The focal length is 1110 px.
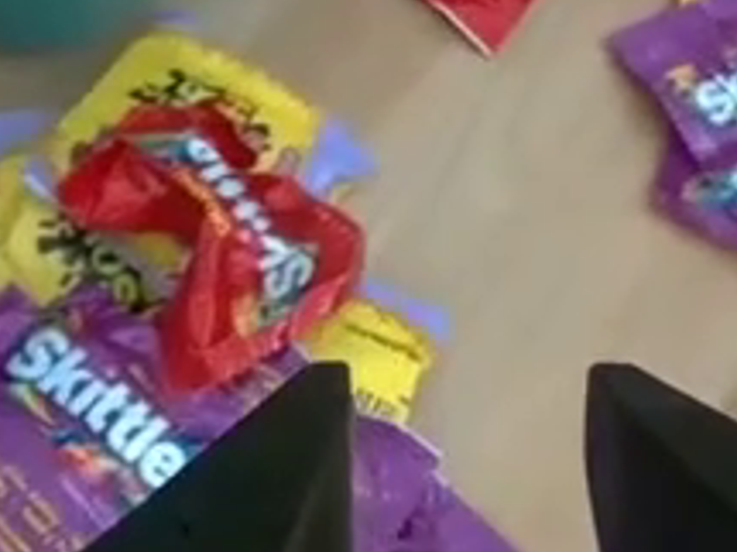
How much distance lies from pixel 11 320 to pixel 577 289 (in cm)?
16.8

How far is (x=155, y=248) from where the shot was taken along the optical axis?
280mm

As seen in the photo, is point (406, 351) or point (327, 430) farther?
point (406, 351)

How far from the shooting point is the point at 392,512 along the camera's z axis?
0.929 ft

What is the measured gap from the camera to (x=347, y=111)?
13.18 inches

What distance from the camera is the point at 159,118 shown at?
0.930ft

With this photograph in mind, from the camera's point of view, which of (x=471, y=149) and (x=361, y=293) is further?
(x=471, y=149)

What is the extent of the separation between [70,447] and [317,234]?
0.081 meters

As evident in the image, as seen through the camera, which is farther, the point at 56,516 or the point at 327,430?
the point at 56,516

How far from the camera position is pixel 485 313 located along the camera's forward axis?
1.086ft

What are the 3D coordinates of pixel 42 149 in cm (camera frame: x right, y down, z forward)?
(-8.3, -3.3, 28.3)

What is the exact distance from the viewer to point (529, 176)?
0.350 meters

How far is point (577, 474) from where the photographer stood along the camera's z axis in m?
0.326

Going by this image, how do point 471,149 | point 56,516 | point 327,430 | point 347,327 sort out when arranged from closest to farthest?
point 327,430 < point 56,516 < point 347,327 < point 471,149

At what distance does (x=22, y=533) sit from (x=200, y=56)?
0.451 ft

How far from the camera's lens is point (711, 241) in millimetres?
366

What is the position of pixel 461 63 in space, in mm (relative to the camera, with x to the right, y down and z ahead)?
(29, -68, 354)

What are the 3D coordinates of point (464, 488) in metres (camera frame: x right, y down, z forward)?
(0.027, 0.059, 0.313)

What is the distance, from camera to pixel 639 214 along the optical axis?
35.9cm

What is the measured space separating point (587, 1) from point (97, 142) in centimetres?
18.5

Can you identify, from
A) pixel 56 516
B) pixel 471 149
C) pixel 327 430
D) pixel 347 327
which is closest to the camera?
pixel 327 430

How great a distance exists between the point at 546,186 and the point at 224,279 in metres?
0.128

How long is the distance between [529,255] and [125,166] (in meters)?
0.133
